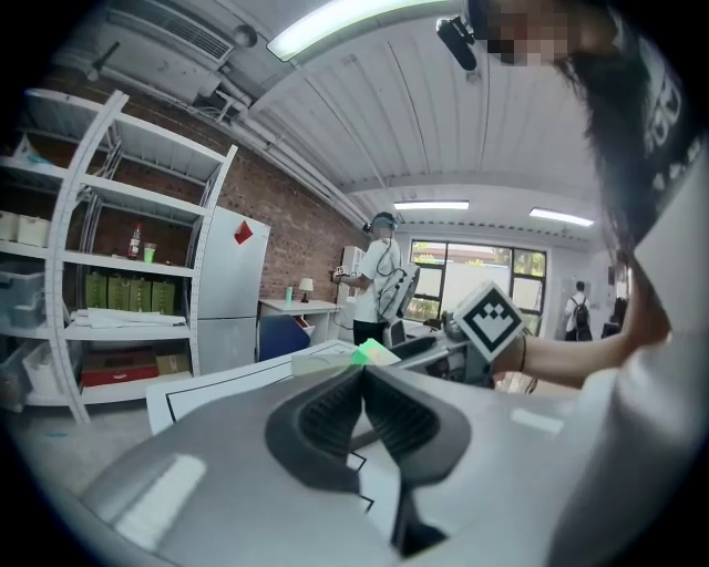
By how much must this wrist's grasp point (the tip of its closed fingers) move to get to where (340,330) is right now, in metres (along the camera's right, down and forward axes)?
(-0.331, 0.822, 2.893)

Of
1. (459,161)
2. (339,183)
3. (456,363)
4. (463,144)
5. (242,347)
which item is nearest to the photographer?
(456,363)

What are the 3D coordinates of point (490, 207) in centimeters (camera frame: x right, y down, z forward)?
(260.7, -149.8, 263.2)

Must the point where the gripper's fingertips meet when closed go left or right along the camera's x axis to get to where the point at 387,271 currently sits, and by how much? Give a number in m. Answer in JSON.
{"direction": "right", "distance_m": 0.205}

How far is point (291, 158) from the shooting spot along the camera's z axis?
1.741m

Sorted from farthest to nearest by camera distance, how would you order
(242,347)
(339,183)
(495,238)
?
(495,238) → (339,183) → (242,347)

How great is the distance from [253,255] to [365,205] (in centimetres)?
299.5

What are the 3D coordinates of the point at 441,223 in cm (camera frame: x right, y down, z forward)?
(211.1, -152.8, 385.4)

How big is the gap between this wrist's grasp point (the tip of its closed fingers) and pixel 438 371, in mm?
113

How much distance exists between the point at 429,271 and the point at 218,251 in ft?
14.283

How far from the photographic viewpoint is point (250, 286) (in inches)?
53.03

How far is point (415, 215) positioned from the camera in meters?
3.737

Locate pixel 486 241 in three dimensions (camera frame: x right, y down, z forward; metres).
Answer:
(3.219, -1.035, 3.522)

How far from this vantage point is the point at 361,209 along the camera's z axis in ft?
12.497

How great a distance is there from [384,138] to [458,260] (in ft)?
11.145

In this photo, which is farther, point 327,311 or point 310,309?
point 327,311

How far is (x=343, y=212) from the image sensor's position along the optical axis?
3.289 m

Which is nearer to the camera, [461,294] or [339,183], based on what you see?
[339,183]

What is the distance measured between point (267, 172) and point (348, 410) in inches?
103.38

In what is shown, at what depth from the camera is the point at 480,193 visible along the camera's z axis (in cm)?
232.0

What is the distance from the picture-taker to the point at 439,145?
1.619 metres

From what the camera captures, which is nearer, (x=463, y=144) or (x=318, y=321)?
(x=463, y=144)

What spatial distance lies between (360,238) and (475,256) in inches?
119.31

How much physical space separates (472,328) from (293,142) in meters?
2.845

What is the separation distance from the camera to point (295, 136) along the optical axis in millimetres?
1748

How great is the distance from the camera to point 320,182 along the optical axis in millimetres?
2299

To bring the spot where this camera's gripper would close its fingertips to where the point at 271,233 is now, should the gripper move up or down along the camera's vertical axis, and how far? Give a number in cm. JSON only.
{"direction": "up", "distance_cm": 74.5}
